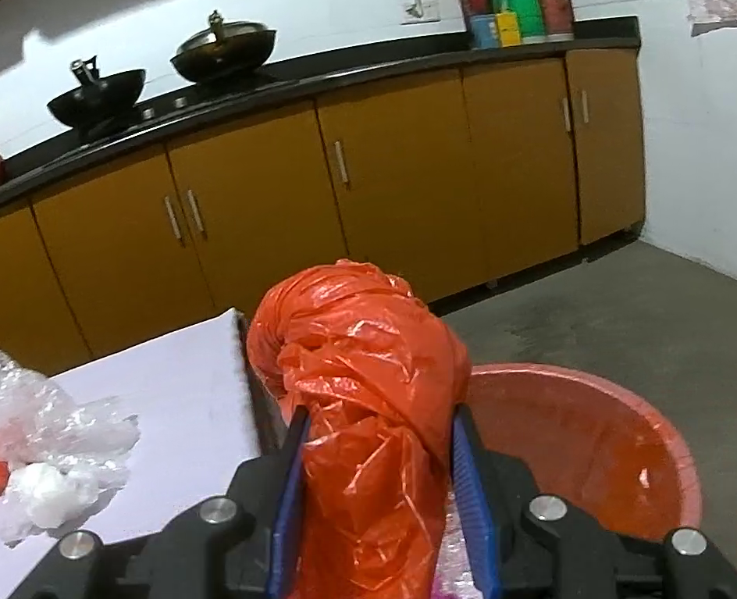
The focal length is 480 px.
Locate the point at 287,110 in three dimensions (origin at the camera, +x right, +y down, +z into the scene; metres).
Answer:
(-0.198, -0.459, 1.095)

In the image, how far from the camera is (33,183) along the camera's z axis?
931mm

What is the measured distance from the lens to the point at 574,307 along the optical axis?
137.1 centimetres

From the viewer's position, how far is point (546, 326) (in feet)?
4.32

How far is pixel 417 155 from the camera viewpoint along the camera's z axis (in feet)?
4.08

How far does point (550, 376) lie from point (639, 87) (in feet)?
4.98

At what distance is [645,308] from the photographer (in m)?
1.27

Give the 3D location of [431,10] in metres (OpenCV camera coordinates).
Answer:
(0.238, -1.133, 1.627)

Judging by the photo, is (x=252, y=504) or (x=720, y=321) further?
(x=720, y=321)

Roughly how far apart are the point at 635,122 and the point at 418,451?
1.75m

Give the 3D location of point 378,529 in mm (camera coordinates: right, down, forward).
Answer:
(2, 49, 95)

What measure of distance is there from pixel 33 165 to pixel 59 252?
25.37 inches

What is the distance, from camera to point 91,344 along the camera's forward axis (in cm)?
112.9

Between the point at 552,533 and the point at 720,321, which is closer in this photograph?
the point at 552,533

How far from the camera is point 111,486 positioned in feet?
1.16

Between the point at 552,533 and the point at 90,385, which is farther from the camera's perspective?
the point at 90,385

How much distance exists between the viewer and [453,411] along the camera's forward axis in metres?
0.11

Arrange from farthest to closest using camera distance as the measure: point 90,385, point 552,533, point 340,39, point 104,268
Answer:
point 340,39, point 104,268, point 90,385, point 552,533

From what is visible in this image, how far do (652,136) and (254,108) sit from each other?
4.407ft

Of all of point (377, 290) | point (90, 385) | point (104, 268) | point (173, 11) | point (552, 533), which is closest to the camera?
point (552, 533)

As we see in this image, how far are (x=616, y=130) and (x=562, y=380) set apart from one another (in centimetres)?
139.2

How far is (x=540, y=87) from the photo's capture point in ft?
4.19

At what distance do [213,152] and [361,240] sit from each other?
17.86 inches
